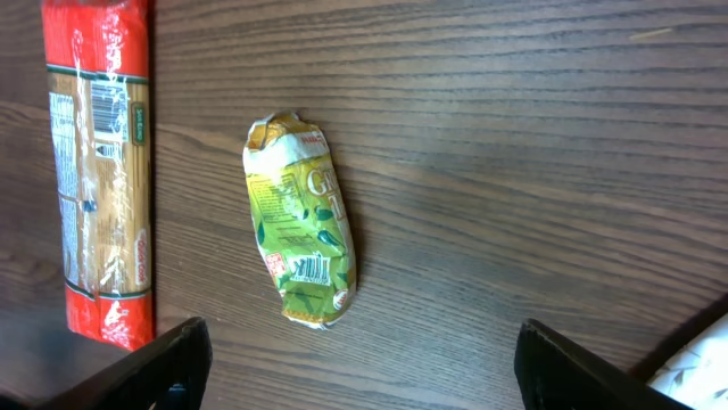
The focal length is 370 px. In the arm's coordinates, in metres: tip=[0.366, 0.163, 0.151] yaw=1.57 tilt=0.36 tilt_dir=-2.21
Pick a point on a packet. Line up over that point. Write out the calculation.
Packet: at (297, 204)
Going straight down, the gripper lands at: (430, 206)
Gap right in the image ~ -0.074 m
Gap up in the image ~ 0.006 m
Image right, in the arm's axes = (cos(yaw), sin(yaw)) = (cos(1.57), sin(1.57)) = (0.001, 1.000)
Image up, in the arm's axes = (-sin(yaw), cos(yaw)) = (-1.000, 0.001)
Move = gap right * image right + gap up * image up = -0.074 * (0.001, 1.000) + 0.006 * (-1.000, 0.001) = (-0.006, -0.074) m
Target = tip + move = (0.366, 0.163) + (-0.006, -0.074) = (0.360, 0.089) m
Length of the move = sqrt((-0.006)**2 + (-0.074)**2) = 0.074 m
Lined up already (within 0.02 m)? 0.074 >= 0.02, so no
